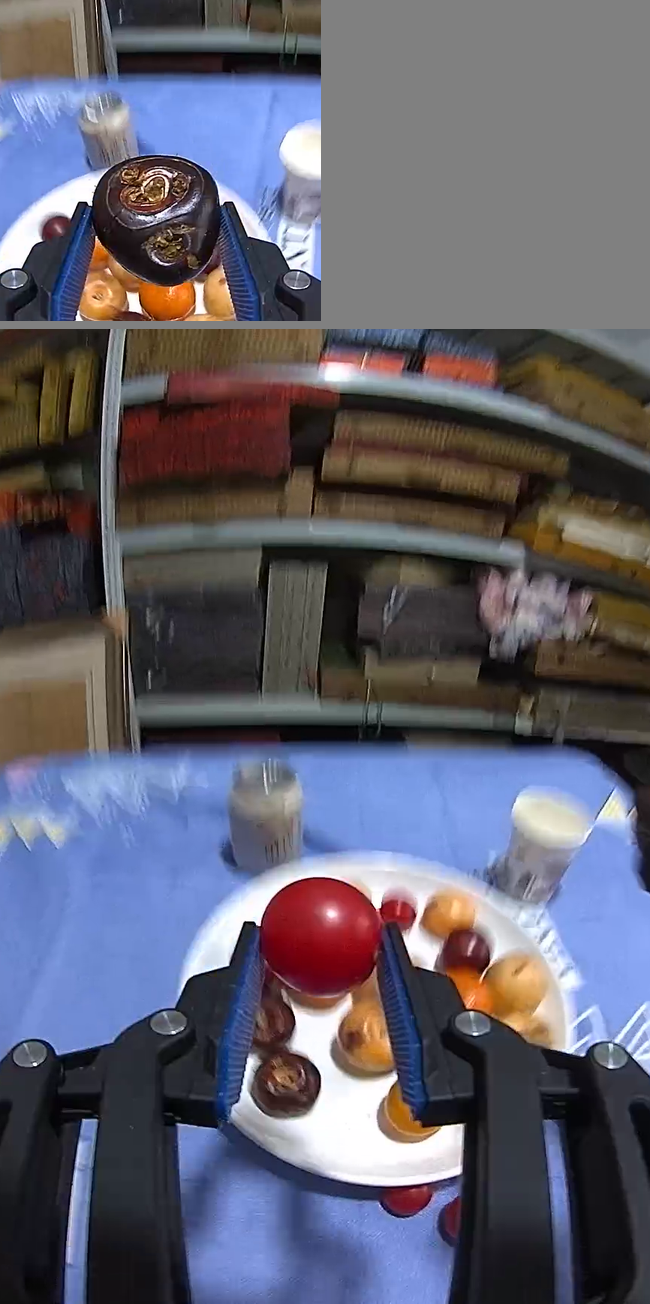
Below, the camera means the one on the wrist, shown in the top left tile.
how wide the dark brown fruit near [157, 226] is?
Approximately 41 millimeters.

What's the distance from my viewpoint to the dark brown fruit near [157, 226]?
Approximately 106 millimeters.

